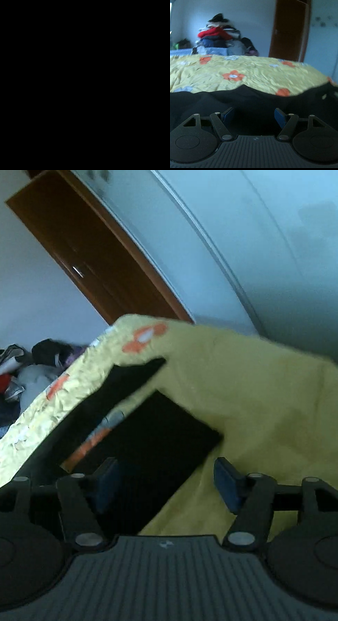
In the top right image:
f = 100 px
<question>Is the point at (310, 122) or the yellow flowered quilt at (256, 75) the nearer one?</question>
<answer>the point at (310, 122)</answer>
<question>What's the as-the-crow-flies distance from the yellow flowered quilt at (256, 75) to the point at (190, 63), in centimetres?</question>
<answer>~41.2 centimetres</answer>
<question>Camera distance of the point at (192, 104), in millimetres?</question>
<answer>~198 millimetres</answer>
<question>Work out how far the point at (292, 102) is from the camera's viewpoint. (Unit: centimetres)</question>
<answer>~23.4 centimetres</answer>
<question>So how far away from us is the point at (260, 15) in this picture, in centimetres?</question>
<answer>~200.5 centimetres</answer>
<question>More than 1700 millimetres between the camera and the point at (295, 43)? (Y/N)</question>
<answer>Y</answer>
